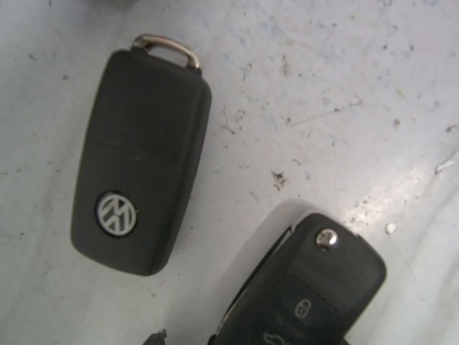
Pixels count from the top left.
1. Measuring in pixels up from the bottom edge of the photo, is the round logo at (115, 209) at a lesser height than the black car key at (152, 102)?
Yes
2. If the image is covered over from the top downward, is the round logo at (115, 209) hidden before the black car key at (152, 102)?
No
